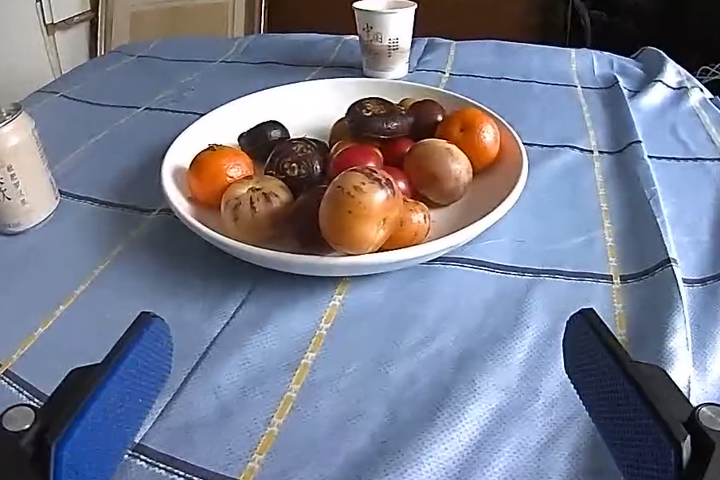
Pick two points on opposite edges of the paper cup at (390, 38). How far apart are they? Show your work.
Actual size ≈ 6.2 cm
Endpoints: (358, 38), (412, 38)
Size in the image = 412 - 358 = 54 px
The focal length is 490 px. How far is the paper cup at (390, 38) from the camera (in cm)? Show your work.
Depth = focal length × actual size / size in the image = 490 × 6.2 / 54 = 56.3 cm
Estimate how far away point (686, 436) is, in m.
0.060
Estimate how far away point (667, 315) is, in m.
0.221
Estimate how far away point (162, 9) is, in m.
1.417
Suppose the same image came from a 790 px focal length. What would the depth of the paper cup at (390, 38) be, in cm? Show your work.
Depth = focal length × actual size / size in the image = 790 × 6.2 / 54 = 90.7 cm
